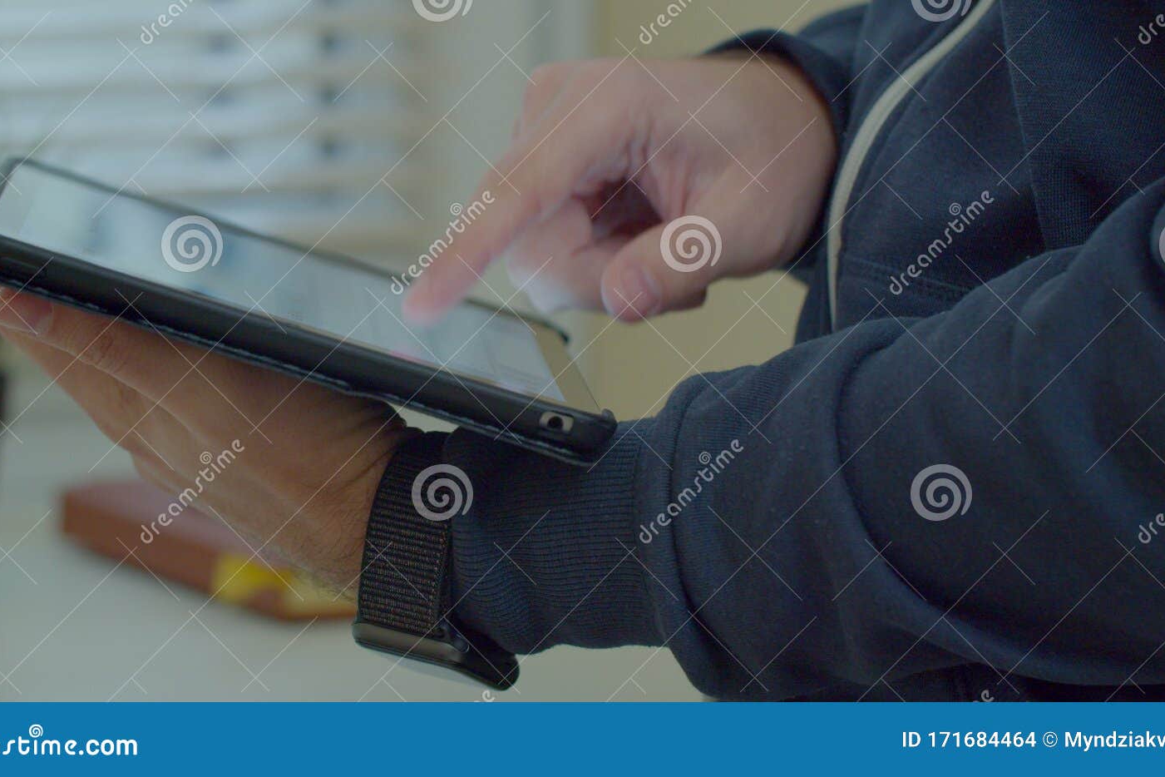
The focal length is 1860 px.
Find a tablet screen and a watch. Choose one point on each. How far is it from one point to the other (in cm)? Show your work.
Tablet screen: pixel (265, 277), depth ≈ 65.0 cm
Watch: pixel (421, 570), depth ≈ 61.7 cm
Offset in the image plane ≈ 11.4 cm
Depth offset = 65.0 − 61.7 = 3.3 cm
Total distance = √(offset in the image plane² + depth offset²) = √(11.4² + 3.3²) = 11.9 cm
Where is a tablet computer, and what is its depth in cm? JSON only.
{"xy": [280, 309], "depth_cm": 58.9}
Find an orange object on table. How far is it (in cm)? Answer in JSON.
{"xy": [191, 550], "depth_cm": 96.4}
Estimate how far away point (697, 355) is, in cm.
126.4
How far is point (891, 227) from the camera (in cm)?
65.5
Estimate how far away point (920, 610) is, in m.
0.544
